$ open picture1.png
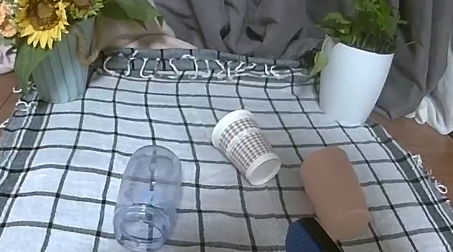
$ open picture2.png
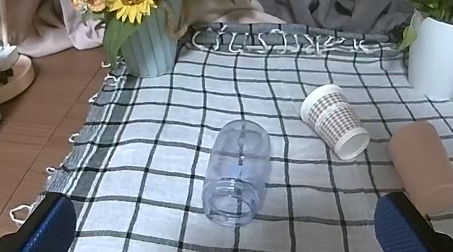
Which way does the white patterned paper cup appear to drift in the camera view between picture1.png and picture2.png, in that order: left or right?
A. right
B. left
A

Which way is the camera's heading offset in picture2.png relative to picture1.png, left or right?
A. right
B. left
B

